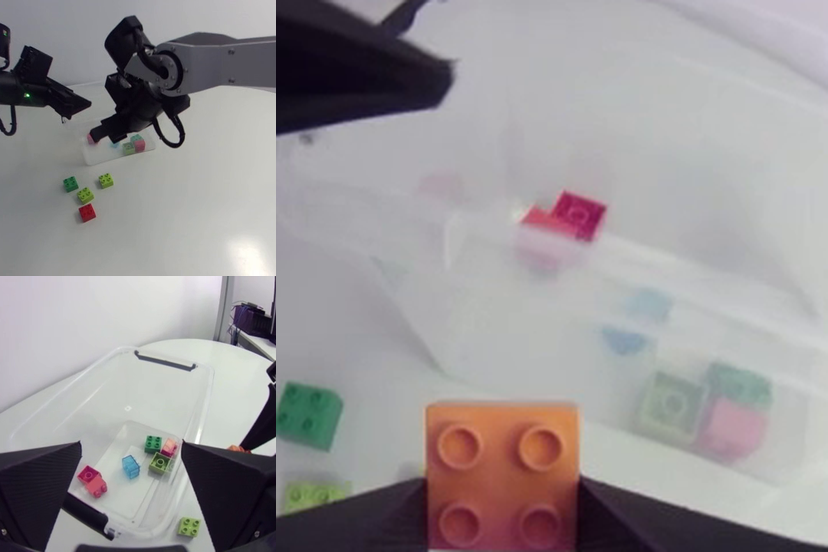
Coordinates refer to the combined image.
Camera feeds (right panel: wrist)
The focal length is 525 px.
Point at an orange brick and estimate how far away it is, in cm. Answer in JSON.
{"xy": [502, 483], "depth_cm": 10.1}
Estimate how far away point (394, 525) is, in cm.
7.5
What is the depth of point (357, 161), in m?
0.183
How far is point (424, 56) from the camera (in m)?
0.090
